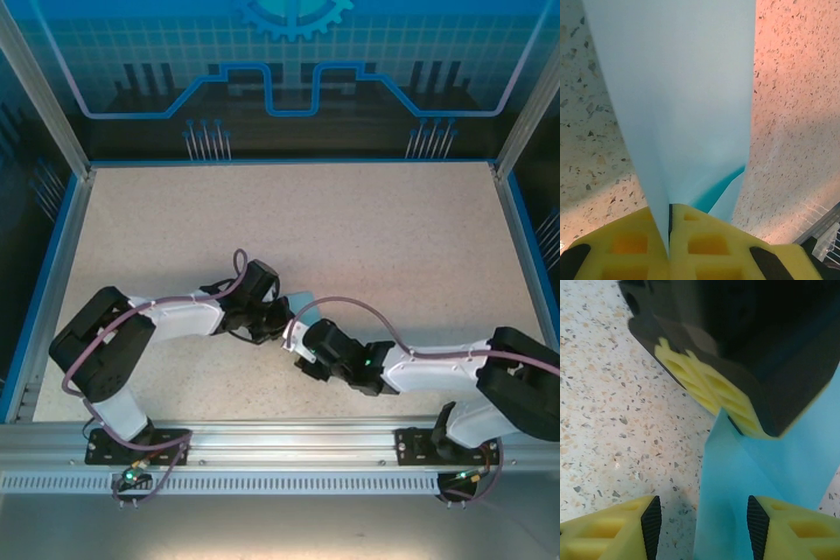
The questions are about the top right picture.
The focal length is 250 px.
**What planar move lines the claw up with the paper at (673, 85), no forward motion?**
right 0.1 centimetres, up 3.7 centimetres

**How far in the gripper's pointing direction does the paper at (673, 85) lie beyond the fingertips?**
about 3.9 centimetres

